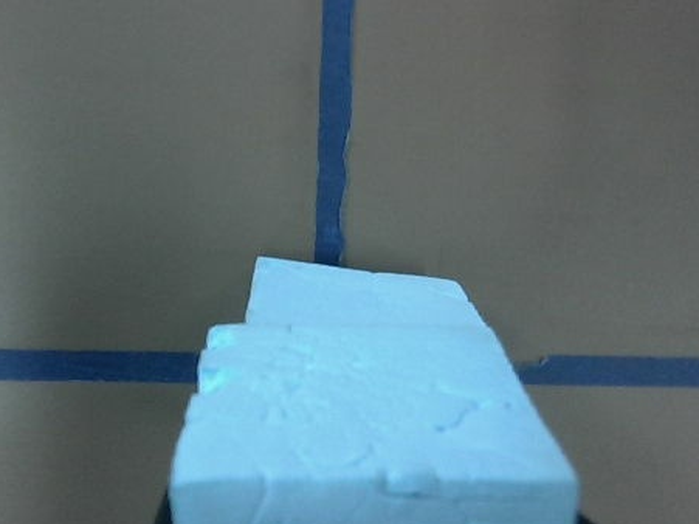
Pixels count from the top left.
By my estimate, point (609, 106) is 8.9 inches from the camera.
Between point (3, 78) and point (479, 375), the lens is nearest to point (479, 375).
Point (5, 256) lies at a distance from point (99, 36) of about 2.9 inches.
Point (5, 256) lies at roughly 8.4 inches from the camera.
In camera coordinates, point (354, 208) has a depth of 8.7 inches.
The scene depth at point (552, 107) is 8.8 inches.
